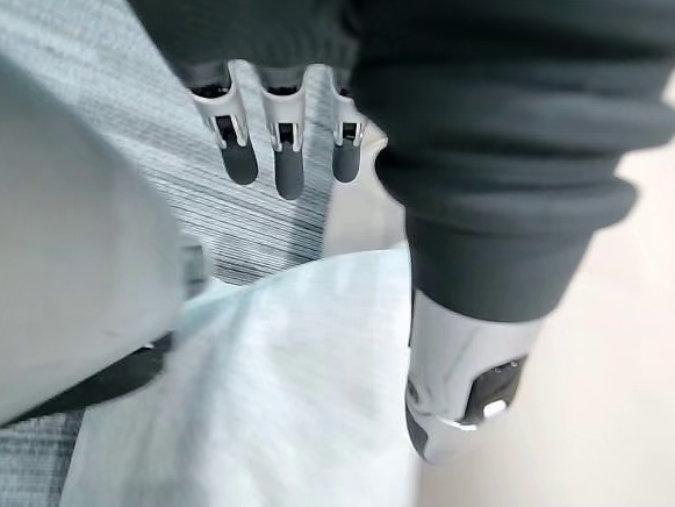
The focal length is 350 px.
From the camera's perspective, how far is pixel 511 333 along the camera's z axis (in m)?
0.07

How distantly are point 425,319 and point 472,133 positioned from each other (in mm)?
39

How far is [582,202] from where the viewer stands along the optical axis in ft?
0.20

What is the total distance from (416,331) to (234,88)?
105 mm

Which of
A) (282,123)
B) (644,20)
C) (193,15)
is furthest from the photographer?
(282,123)

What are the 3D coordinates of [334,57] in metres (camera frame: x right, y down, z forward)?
(-0.001, -0.038, 0.069)

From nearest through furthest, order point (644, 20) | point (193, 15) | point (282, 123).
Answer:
point (644, 20) → point (193, 15) → point (282, 123)

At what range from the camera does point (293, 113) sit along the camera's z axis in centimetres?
14.4

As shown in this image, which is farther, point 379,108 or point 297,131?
point 297,131

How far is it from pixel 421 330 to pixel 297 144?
0.365 ft

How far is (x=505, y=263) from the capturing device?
0.06 metres

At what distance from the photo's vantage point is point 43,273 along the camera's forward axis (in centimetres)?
8.8

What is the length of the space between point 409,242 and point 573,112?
3.3 centimetres

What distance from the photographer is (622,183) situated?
63 mm

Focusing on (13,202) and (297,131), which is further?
(297,131)

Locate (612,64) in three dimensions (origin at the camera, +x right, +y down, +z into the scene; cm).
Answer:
(3.7, -2.5, 4.8)

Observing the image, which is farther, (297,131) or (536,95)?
(297,131)

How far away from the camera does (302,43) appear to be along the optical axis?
0.07m

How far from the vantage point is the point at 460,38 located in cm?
4.9

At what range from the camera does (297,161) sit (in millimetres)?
166

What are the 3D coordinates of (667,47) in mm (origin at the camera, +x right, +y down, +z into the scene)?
(44, -27, 47)

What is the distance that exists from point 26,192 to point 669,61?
12.4 cm

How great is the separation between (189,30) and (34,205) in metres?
0.06
